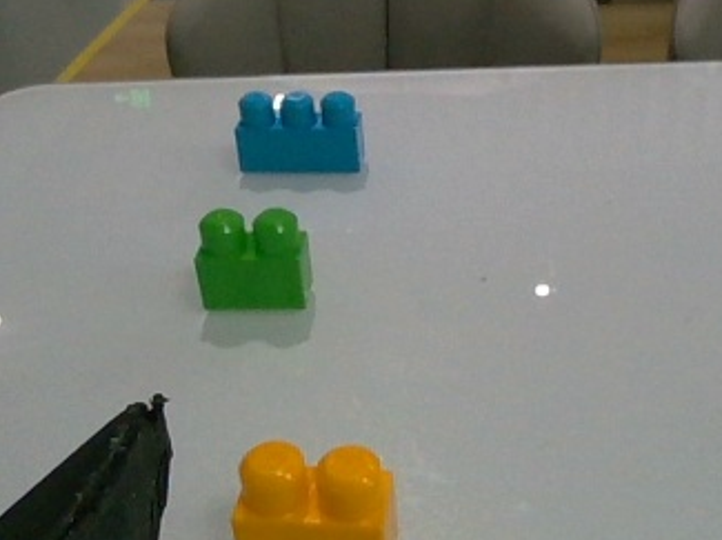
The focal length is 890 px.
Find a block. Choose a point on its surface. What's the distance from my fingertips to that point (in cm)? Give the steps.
Where the fingertips would meet: at (501, 388), depth: about 10.2 cm
Block: at (307, 523), depth: about 35.6 cm
Forward = object depth - fingertip depth = 35.6 - 10.2 = 25.4 cm
Right of the fingertips: about -5.6 cm
Down from the fingertips: about 10.8 cm
Total distance = sqrt(forward^2 + right^2 + down^2) = sqrt(25.4^2 + (-5.6)^2 + 10.8^2) = 28.2 cm
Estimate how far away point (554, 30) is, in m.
0.97
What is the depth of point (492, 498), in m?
0.41
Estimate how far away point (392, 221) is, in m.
0.64
